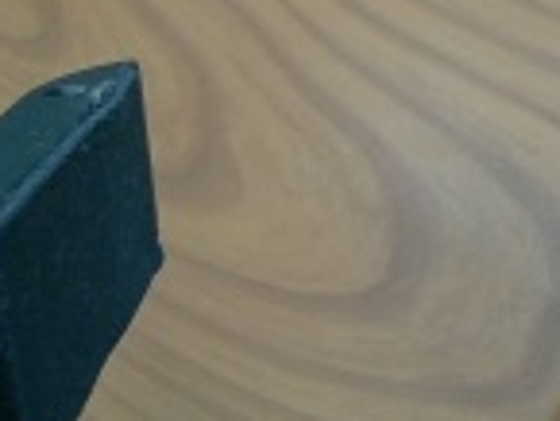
The distance from the camera to the wooden tray at (225, 28) comes out to 20 centimetres.
The distance from the camera to the point at (438, 272) comes out to 15 centimetres.
The distance from the camera to the point at (388, 106) comes out to 17 centimetres.
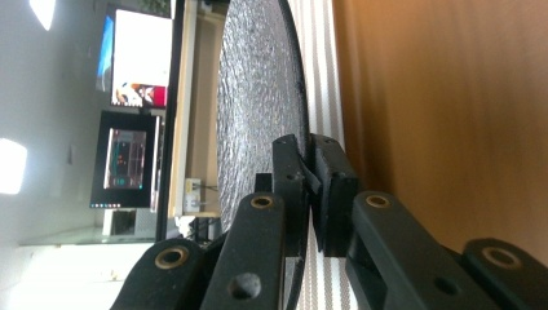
The distance from the camera to the black plate at (259, 109) comes out to 20 centimetres.
The distance from the camera to the point at (190, 212) comes out to 134 centimetres.
The distance from the camera to the point at (31, 280) comes out to 282 centimetres.
